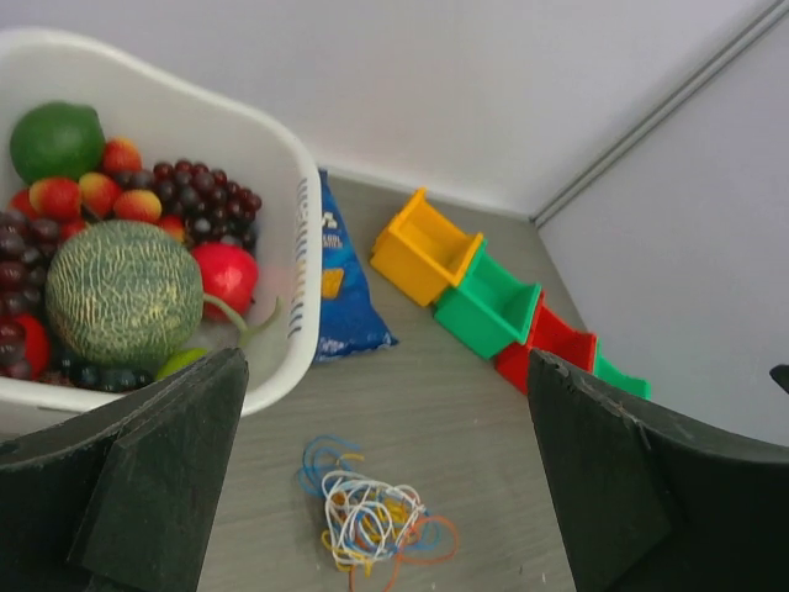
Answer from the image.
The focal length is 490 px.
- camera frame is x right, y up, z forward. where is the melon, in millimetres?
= (-200, 11, 356)
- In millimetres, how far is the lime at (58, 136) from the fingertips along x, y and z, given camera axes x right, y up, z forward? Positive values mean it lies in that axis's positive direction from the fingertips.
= (-294, 162, 273)
